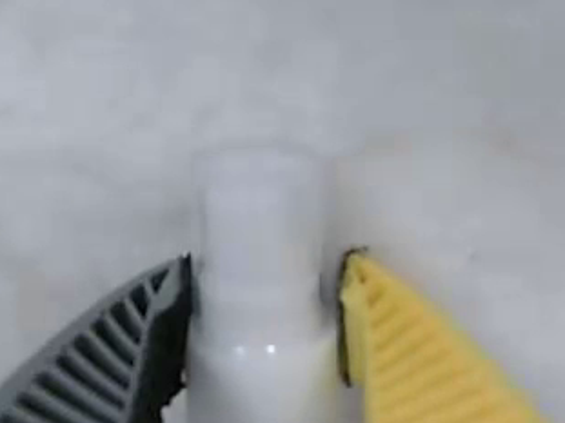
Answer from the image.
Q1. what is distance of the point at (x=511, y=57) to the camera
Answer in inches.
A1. Roughly 4.8 in.

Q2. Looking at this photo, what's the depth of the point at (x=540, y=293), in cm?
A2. Roughly 13.2 cm.

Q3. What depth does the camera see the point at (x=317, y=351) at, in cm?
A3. Roughly 11.9 cm.

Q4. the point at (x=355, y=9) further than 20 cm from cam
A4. No.

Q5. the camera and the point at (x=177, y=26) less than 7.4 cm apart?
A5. No.

